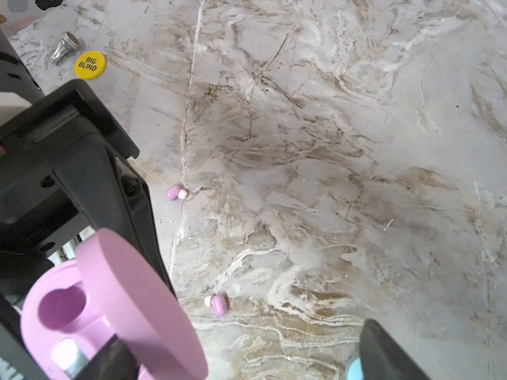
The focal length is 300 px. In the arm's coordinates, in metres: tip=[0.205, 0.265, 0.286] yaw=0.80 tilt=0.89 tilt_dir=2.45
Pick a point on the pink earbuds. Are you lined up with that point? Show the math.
Pink earbuds: at (173, 192)
Going straight down, the gripper lands at: (276, 319)
Gap right in the image ≈ -0.127 m
Gap up in the image ≈ 0.136 m
Image right, in the arm's axes = (cos(yaw), sin(yaw)) = (cos(0.80), sin(0.80)) = (0.697, 0.717)
Image up, in the arm's axes = (-sin(yaw), cos(yaw)) = (-0.717, 0.697)
Move = gap right · image right + gap up · image up = -0.127 · (0.697, 0.717) + 0.136 · (-0.717, 0.697) = (-0.186, 0.004) m
Goal = tip + move = (0.205, 0.265) + (-0.186, 0.004) = (0.019, 0.269) m
Length of the move = √((-0.186)² + 0.004²) = 0.186 m
Lined up (within 0.02 m)? 0.186 ≥ 0.02, so no
